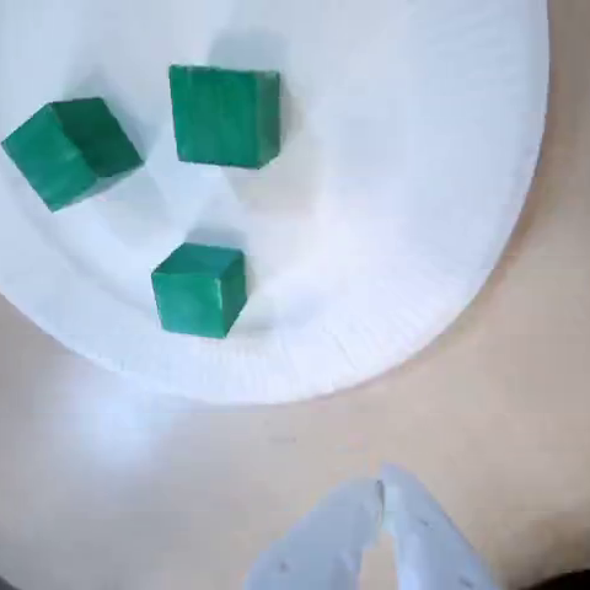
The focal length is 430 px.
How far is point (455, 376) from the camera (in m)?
0.148
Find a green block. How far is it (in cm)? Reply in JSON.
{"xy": [71, 150], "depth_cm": 10.9}
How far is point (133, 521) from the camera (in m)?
0.232
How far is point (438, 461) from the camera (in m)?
0.169
